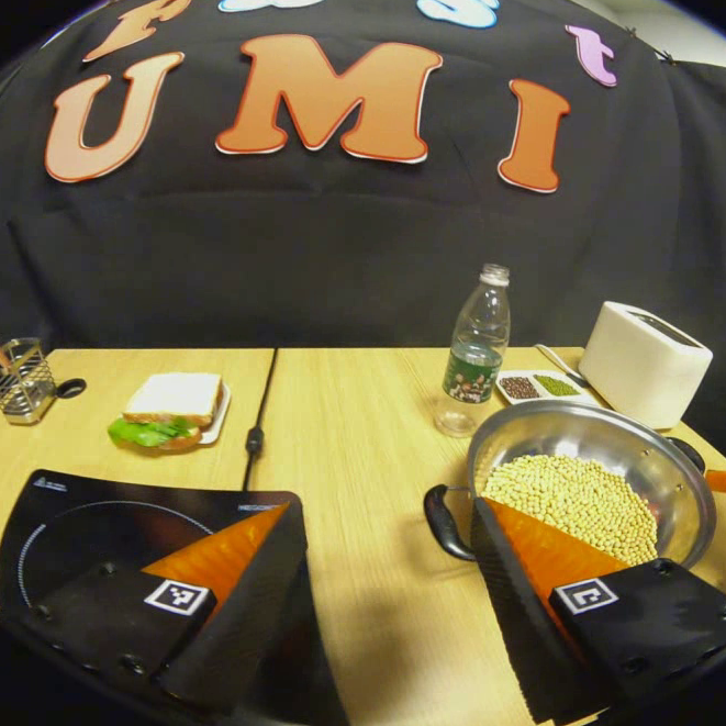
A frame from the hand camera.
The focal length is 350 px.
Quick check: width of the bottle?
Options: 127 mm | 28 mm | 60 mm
60 mm

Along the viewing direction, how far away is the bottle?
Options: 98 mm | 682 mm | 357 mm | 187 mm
357 mm

